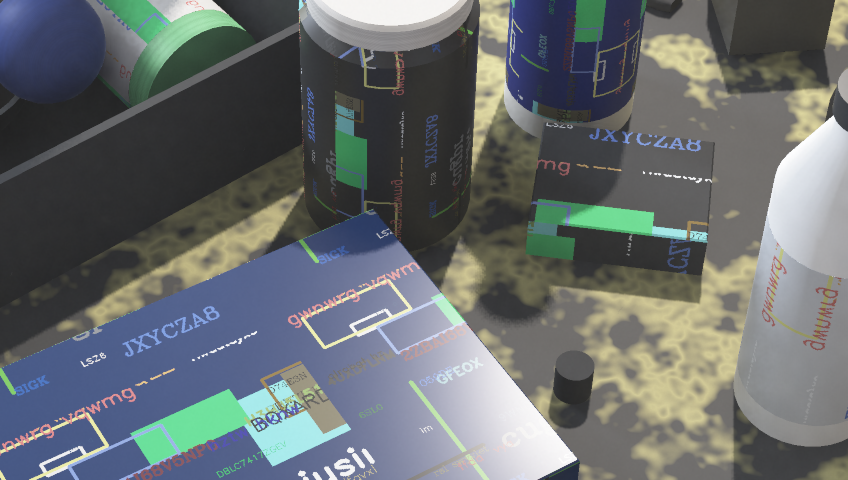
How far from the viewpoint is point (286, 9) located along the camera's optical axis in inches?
41.40

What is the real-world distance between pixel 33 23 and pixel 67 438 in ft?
0.752

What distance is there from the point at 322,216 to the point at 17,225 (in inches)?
5.62

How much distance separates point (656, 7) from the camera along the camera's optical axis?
3.689 feet

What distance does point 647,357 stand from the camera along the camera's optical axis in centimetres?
96.4

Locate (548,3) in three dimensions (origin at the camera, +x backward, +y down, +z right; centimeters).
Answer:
(-99.5, -11.1, 5.9)

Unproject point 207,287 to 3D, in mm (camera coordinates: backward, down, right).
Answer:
(-899, 20, -92)

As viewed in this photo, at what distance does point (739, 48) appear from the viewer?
1.100 metres

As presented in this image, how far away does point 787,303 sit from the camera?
875mm

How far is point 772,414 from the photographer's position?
925mm

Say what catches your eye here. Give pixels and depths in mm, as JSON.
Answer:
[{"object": "ball", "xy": [49, 48], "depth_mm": 981}]

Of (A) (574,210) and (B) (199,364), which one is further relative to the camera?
(A) (574,210)

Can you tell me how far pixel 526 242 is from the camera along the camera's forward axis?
0.999m

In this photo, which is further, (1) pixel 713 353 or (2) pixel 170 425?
(1) pixel 713 353

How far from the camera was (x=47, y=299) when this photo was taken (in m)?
0.980

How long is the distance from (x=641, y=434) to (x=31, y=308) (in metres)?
0.285
